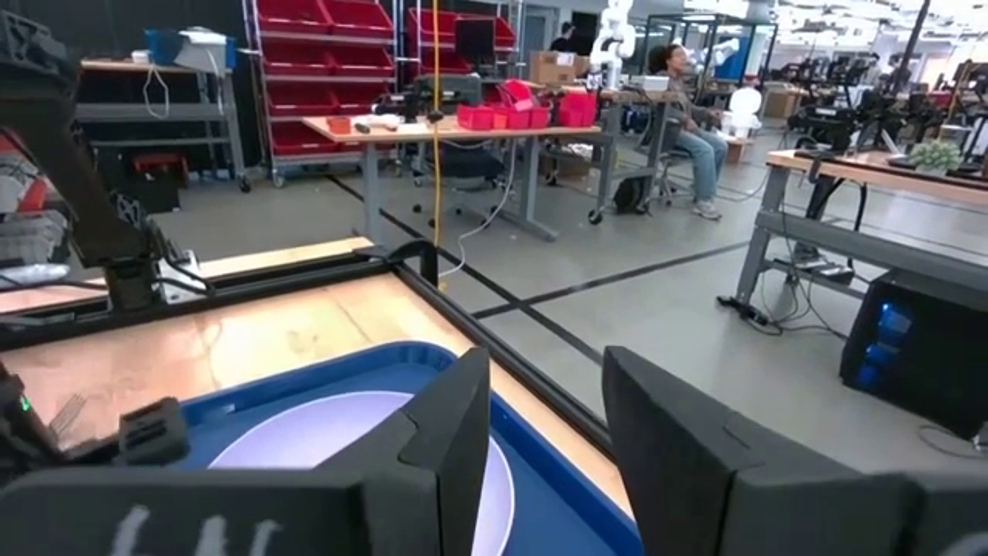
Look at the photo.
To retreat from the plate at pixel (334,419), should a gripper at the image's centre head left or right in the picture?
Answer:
right
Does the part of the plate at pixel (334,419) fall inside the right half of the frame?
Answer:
no
